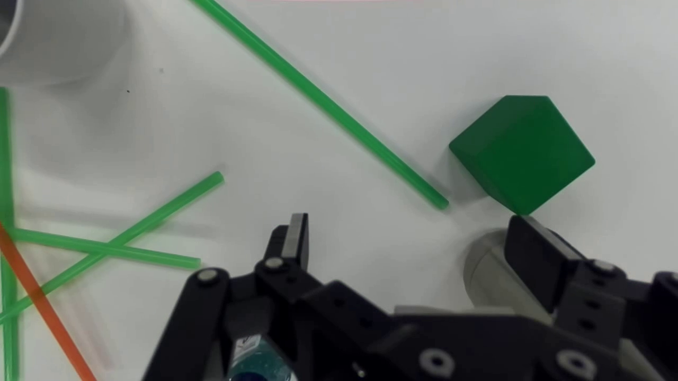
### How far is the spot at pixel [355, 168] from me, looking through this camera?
254 mm or so.

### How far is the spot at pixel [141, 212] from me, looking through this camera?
265 mm or so.

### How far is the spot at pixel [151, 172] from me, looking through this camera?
256 mm or so.

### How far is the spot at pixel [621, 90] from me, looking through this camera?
237 mm or so.

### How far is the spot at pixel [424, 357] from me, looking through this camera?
69 mm or so.

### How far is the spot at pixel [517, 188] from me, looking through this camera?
206 mm or so.

